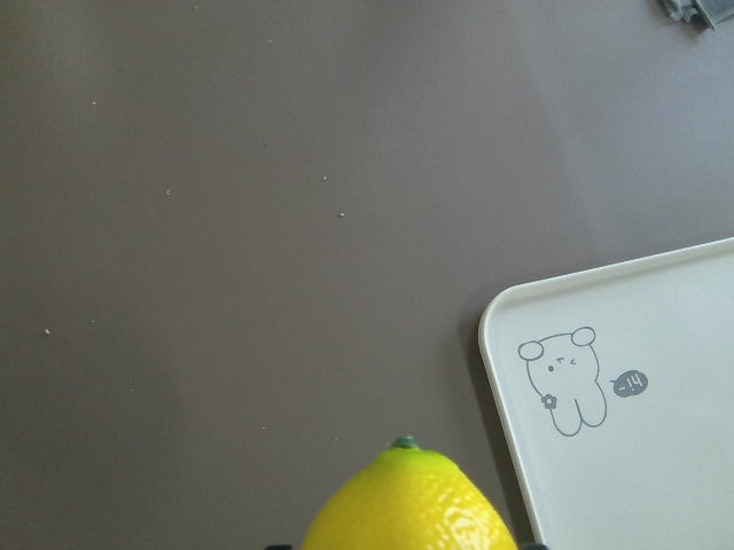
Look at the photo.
yellow lemon visible ... True.
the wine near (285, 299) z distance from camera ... No wine in this image.
the spot at pixel (217, 369) camera range ... 29cm.
measured depth of the tray near (505, 378) ... 33cm.
camera depth of the spot at pixel (138, 89) ... 32cm.
